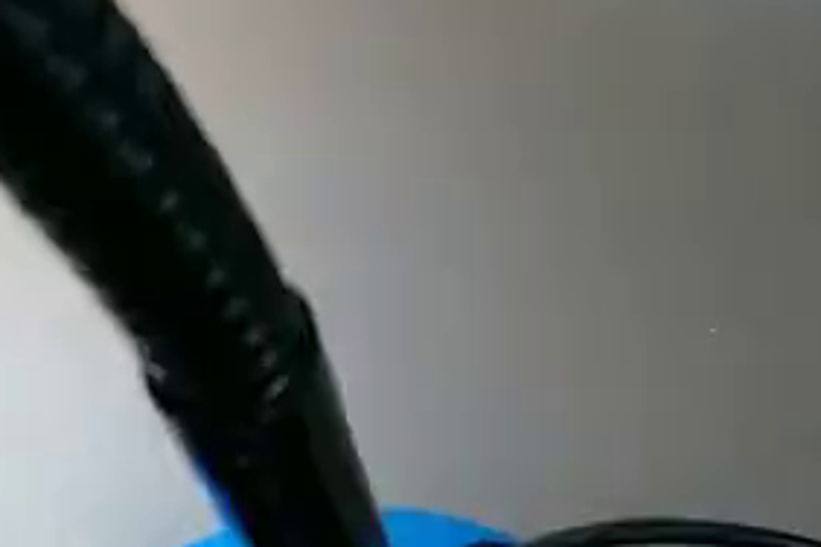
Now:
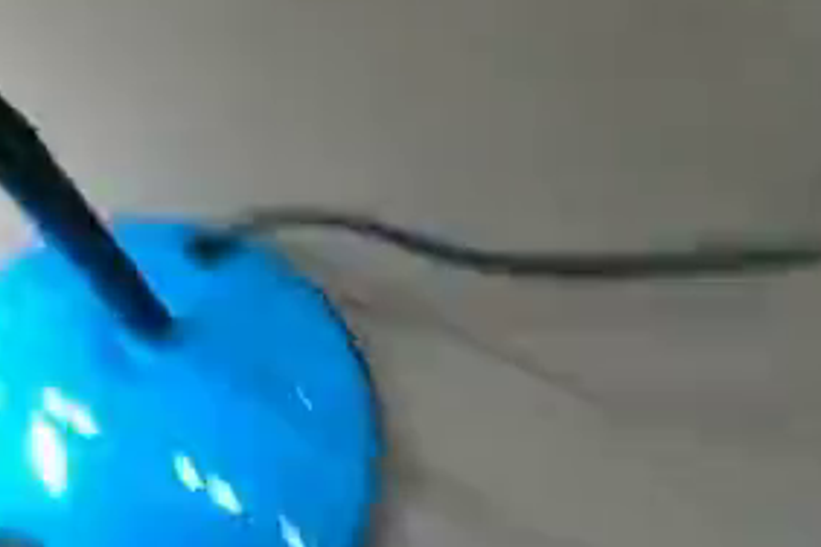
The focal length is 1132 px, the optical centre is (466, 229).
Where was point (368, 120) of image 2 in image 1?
[748, 357]
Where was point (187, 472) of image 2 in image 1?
out of view
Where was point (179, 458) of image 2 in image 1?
out of view
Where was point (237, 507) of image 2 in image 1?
out of view
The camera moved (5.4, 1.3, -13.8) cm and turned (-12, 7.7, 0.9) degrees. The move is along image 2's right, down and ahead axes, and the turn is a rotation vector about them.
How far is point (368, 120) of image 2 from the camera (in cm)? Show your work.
In image 1: (748, 357)
Lens distortion: small
Without the rotation = (748, 357) rotated by (12, -7.7, -0.9) degrees = (590, 115)
Shift in x = 590 - 368 = 222 px
Pixels from centre = 590 - 466 = 124 px
Depth = (focal length · move right - pixels from centre · move ahead) / shift = (1132 · 5.4 - 124 · (-13.8)) / 222 = (6112.8 - (-1711.2)) / 222 = 7824 / 222 = 35.2 cm
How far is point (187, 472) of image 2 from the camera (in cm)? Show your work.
In image 1: out of view, so can't triangulate
Depth ≈ 29.8 cm
